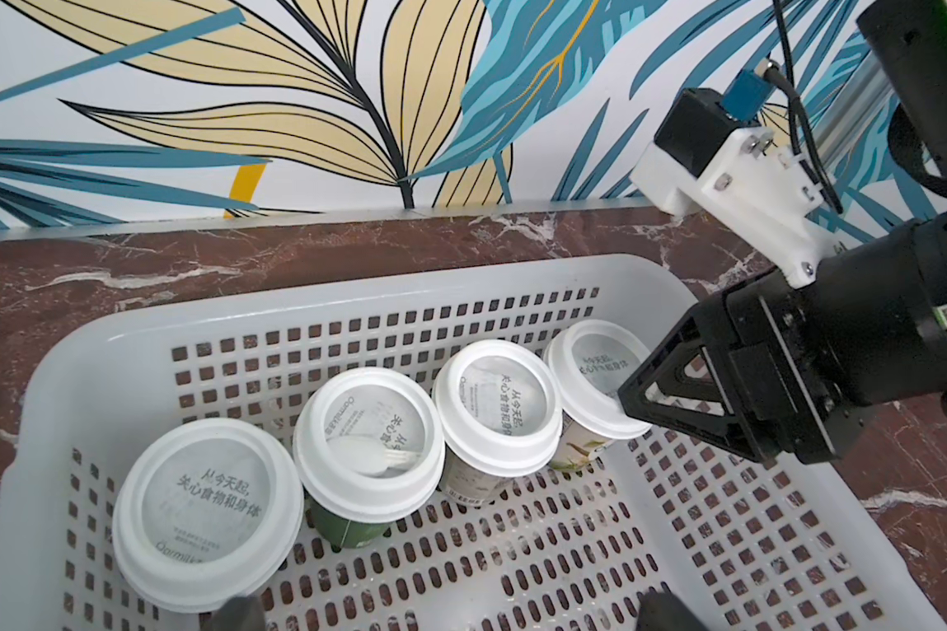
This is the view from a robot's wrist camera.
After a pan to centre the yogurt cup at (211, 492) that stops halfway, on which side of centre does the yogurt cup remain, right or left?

left

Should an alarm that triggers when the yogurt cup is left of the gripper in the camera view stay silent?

no

